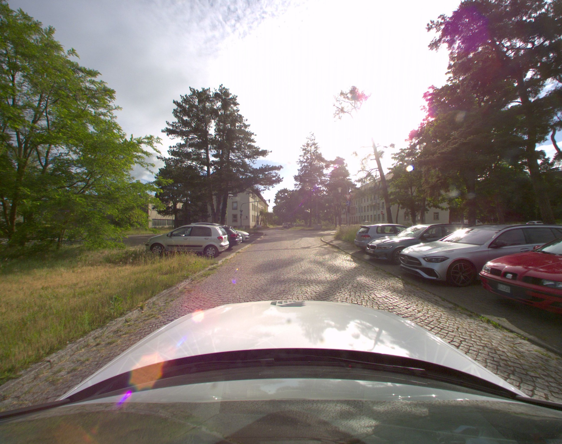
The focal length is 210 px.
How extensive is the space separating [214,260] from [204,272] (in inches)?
67.2

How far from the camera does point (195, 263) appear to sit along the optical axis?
677 cm

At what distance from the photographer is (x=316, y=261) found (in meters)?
8.55

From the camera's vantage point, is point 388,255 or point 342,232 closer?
point 388,255

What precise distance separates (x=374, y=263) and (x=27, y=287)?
33.4ft

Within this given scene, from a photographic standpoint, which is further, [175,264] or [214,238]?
[214,238]

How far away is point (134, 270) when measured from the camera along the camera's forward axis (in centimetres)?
684

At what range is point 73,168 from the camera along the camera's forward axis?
8.83m

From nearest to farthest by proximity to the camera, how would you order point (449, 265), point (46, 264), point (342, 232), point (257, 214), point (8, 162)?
point (449, 265), point (46, 264), point (8, 162), point (342, 232), point (257, 214)

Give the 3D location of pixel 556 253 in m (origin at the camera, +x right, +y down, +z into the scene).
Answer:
(4.93, 0.60, 3.83)

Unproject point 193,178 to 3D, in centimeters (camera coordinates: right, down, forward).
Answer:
(-1157, -527, 2675)

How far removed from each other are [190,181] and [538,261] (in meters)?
30.3

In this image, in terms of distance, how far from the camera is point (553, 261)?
11.6 feet

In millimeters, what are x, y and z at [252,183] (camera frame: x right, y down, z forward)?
(-4299, -4962, 28054)

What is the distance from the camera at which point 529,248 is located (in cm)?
453

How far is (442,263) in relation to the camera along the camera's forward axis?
17.0 feet

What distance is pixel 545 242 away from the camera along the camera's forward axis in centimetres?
441

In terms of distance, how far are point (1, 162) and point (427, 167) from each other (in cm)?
1847

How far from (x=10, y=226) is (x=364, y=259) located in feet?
50.1

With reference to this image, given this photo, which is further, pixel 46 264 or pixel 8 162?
pixel 8 162

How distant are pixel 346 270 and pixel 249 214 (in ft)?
175

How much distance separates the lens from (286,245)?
14.8 metres

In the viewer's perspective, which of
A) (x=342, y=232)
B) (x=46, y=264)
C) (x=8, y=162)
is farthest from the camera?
(x=342, y=232)
